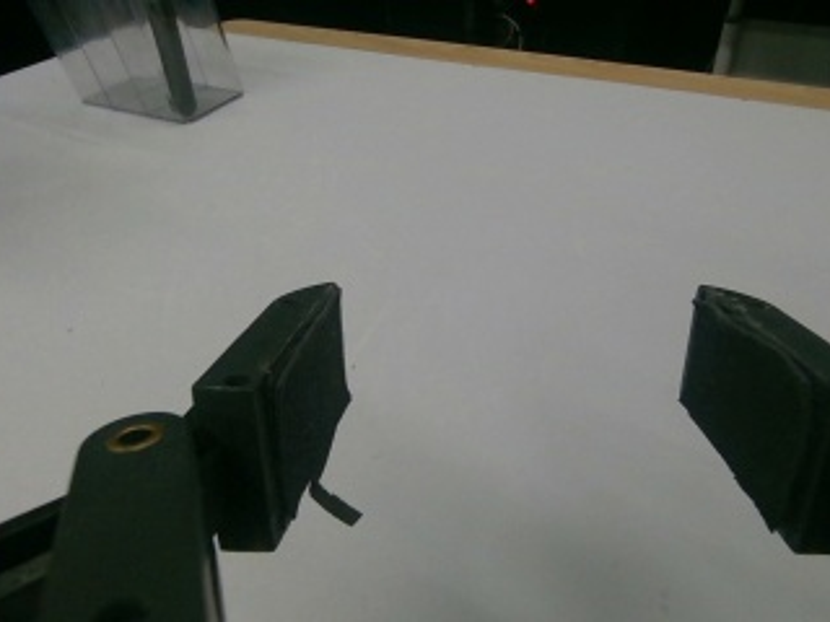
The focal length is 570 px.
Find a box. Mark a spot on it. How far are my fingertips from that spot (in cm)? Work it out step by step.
Where the fingertips would meet: at (515, 343), depth ≈ 11.2 cm
Box: at (136, 50), depth ≈ 36.9 cm
Forward = object depth - fingertip depth = 36.9 - 11.2 = 25.7 cm
Right of the fingertips ≈ -22.9 cm
Down from the fingertips ≈ -17.8 cm
Straight-line distance = √(forward² + right² + down²) = √(25.7² + (-22.9)² + (-17.8)²) = 38.8 cm
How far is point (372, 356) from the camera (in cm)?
21.4
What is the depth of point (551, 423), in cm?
18.5
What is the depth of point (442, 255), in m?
0.259
